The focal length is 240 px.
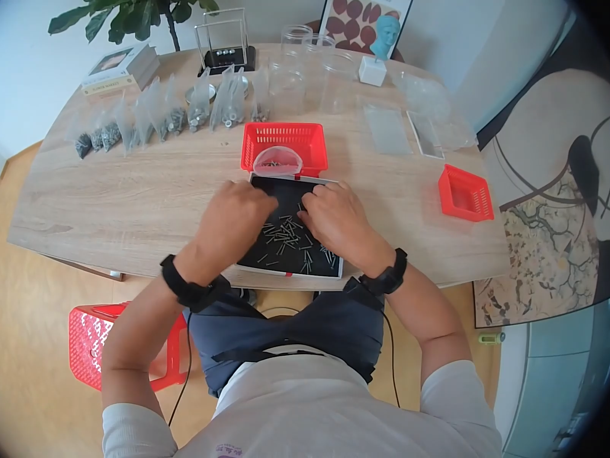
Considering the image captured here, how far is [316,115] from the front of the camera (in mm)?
522

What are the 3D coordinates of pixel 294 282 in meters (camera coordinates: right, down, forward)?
(-0.017, 0.091, 0.391)

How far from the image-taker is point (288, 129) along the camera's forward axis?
445 mm

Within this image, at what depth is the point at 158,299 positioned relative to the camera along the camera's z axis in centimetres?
23.6

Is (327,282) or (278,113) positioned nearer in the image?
(327,282)

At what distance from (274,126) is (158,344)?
0.437 m

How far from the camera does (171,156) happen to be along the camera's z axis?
0.441m

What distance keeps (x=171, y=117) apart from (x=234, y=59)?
0.984 feet

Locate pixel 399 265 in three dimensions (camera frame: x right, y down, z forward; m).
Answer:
(0.137, 0.053, 0.318)

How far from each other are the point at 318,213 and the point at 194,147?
1.076 feet

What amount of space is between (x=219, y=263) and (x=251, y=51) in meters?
0.678

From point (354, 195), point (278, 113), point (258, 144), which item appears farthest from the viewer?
point (278, 113)

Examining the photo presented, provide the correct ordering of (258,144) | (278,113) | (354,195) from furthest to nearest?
(278,113), (258,144), (354,195)

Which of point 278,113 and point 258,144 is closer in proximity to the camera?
point 258,144

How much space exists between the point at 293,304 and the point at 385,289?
33.59 inches

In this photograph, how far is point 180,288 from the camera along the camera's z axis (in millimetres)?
248

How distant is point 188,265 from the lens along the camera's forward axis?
0.255 meters

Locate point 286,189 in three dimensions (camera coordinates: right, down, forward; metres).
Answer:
(-0.035, -0.076, 0.445)

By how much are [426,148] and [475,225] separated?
0.759 ft

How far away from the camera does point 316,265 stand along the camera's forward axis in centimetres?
40.2

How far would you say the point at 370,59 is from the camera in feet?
1.743

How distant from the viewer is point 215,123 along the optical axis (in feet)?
1.522

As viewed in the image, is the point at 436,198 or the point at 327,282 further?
the point at 436,198
